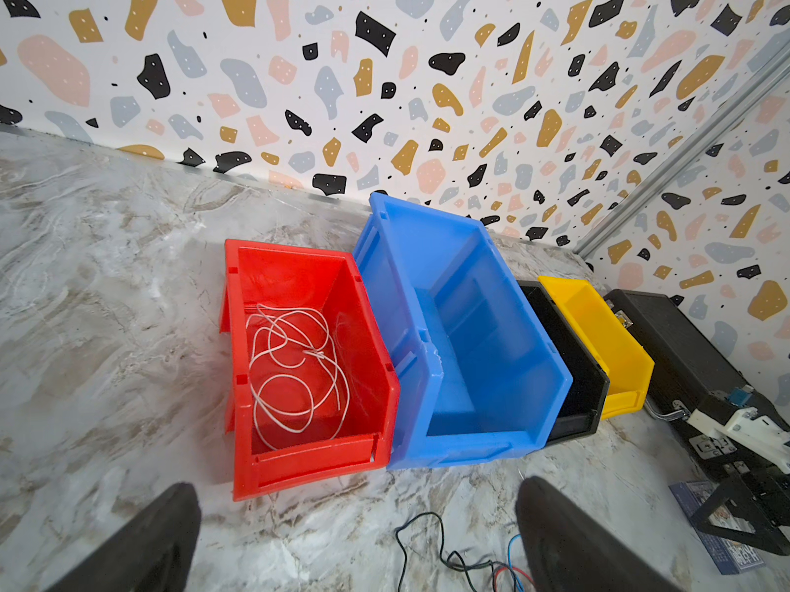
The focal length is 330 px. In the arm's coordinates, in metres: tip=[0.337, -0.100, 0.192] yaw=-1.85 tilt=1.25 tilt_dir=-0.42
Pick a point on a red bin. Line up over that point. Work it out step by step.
Red bin: at (275, 276)
Going straight down, the gripper lands at: (252, 576)
Error right in the image ~ -0.031 m (measured parallel to the ground, though from here the point appears right of the landing spot)
Error up in the image ~ 0.205 m
Image right, in the arm's axes = (cos(yaw), sin(yaw)) = (cos(-1.85), sin(-1.85)) = (-0.276, -0.961)
Image up, in the arm's axes = (-sin(yaw), cos(yaw)) = (0.961, -0.276)
Move = error right * image right + error up * image up = -0.031 * (-0.276, -0.961) + 0.205 * (0.961, -0.276) = (0.206, -0.027) m
Target = tip + move = (0.337, -0.100) + (0.206, -0.027) = (0.543, -0.127) m
Distance to move = sqrt(0.206**2 + (-0.027)**2) = 0.208 m
Lined up before moving (within 0.02 m)? 0.208 >= 0.02, so no
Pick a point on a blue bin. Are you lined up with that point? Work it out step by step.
Blue bin: at (483, 373)
Going straight down, the gripper lands at: (252, 576)
Error right in the image ~ 0.209 m
Error up in the image ~ 0.171 m
Image right, in the arm's axes = (cos(yaw), sin(yaw)) = (cos(-1.85), sin(-1.85)) = (-0.276, -0.961)
Image up, in the arm's axes = (-sin(yaw), cos(yaw)) = (0.961, -0.276)
Move = error right * image right + error up * image up = 0.209 * (-0.276, -0.961) + 0.171 * (0.961, -0.276) = (0.107, -0.248) m
Target = tip + move = (0.337, -0.100) + (0.107, -0.248) = (0.444, -0.348) m
Distance to move = sqrt(0.107**2 + (-0.248)**2) = 0.270 m
Lined up (within 0.02 m)? 0.270 >= 0.02, so no
